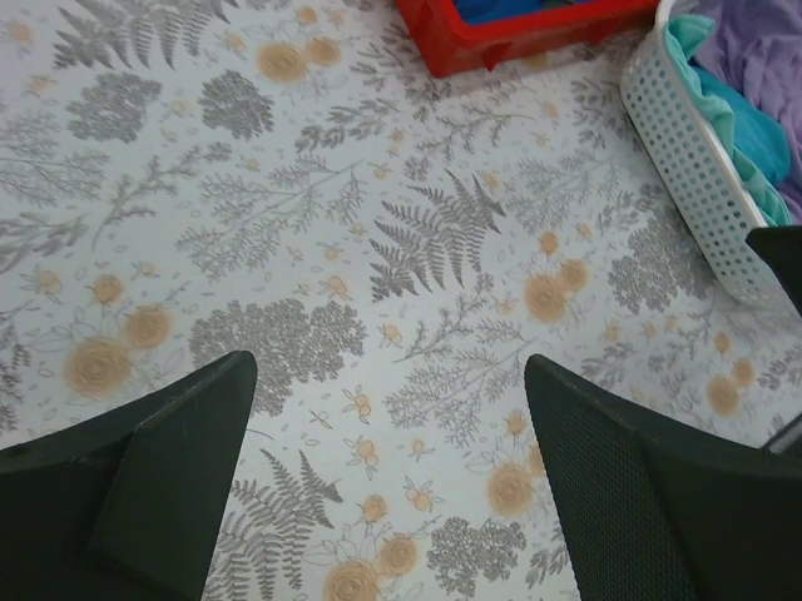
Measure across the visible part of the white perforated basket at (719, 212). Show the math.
Physical size ~ 27.8 cm
Edges: (653, 30), (737, 298)
Apparent size = sqrt((737 - 653)**2 + (298 - 30)**2) = 281 px
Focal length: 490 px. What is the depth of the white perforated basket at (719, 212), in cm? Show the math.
Distance from the camera = focal length * physical size / apparent size = 490 * 27.8 / 281 = 48.5 cm
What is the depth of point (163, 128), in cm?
38.0
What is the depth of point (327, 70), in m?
0.43
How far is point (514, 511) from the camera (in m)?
0.40
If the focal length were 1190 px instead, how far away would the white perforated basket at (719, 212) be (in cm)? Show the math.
Distance from the camera = focal length * physical size / apparent size = 1190 * 27.8 / 281 = 117.7 cm
